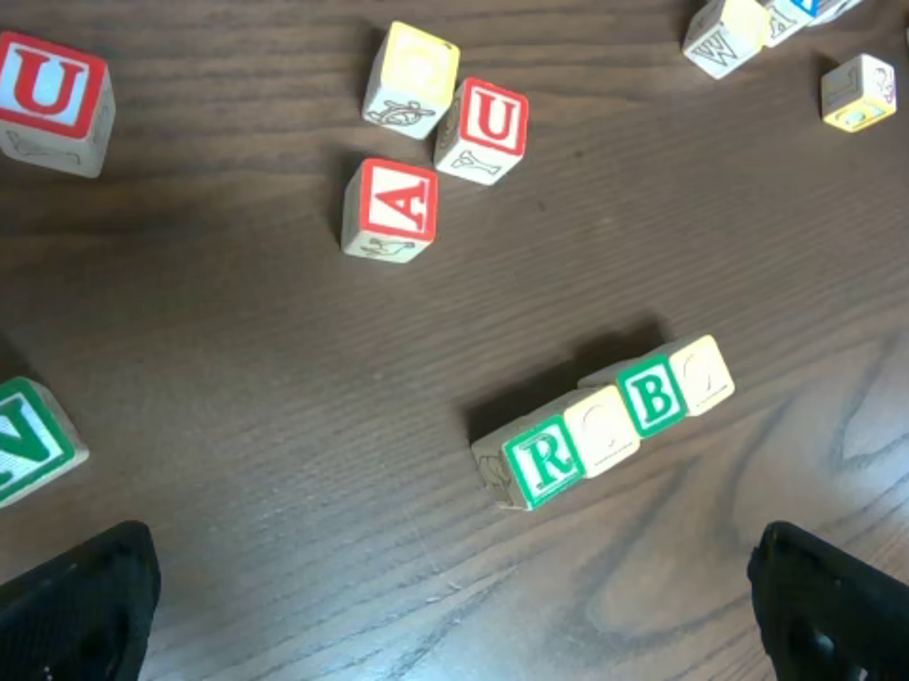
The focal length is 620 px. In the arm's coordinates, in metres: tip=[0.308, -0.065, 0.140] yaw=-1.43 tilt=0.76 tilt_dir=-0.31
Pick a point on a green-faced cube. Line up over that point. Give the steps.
Green-faced cube: at (4, 443)
Where the gripper would land: (291, 508)
Gap right in the image ≈ -0.087 m
Gap up in the image ≈ 0.019 m
Image right, in the arm's axes = (cos(yaw), sin(yaw)) = (cos(-1.43), sin(-1.43)) = (0.140, -0.990)
Image up, in the arm's axes = (-sin(yaw), cos(yaw)) = (0.990, 0.140)
Move = gap right × image right + gap up × image up = -0.087 × (0.140, -0.990) + 0.019 × (0.990, 0.140) = (0.007, 0.089) m
New position = tip + move = (0.308, -0.065) + (0.007, 0.089) = (0.315, 0.024) m
Distance to move = √(0.007² + 0.089²) = 0.089 m
Lined up before the move (within 0.02 m)? 0.089 ≥ 0.02, so no
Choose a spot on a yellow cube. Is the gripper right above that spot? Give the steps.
Yellow cube: at (858, 86)
Where the gripper would land: (291, 508)
Gap right in the image ≈ 0.313 m
Gap up in the image ≈ 0.246 m
Image right, in the arm's axes = (cos(yaw), sin(yaw)) = (cos(-1.43), sin(-1.43)) = (0.140, -0.990)
Image up, in the arm's axes = (-sin(yaw), cos(yaw)) = (0.990, 0.140)
Move = gap right × image right + gap up × image up = 0.313 × (0.140, -0.990) + 0.246 × (0.990, 0.140) = (0.287, -0.275) m
New position = tip + move = (0.308, -0.065) + (0.287, -0.275) = (0.595, -0.340) m
Distance to move = √(0.287² + (-0.275)²) = 0.397 m
Lined up (within 0.02 m)? 0.397 ≥ 0.02, so no
